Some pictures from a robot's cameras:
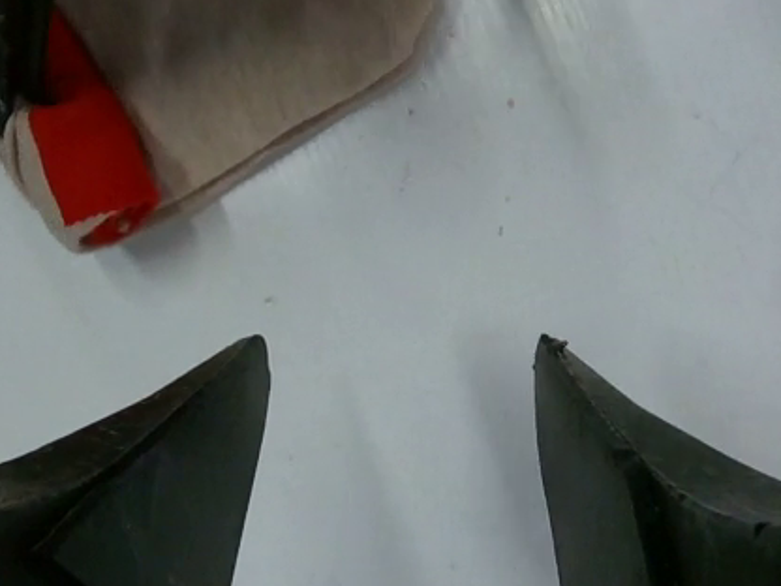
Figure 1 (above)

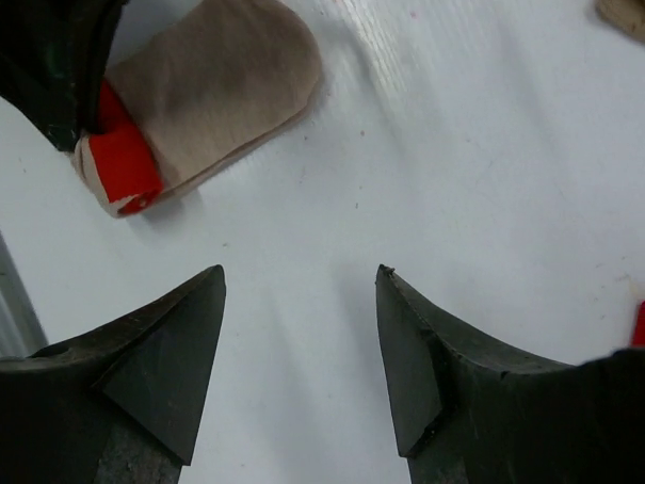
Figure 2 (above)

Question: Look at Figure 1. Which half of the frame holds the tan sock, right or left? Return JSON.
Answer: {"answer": "left"}

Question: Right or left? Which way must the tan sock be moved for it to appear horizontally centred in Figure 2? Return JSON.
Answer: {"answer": "right"}

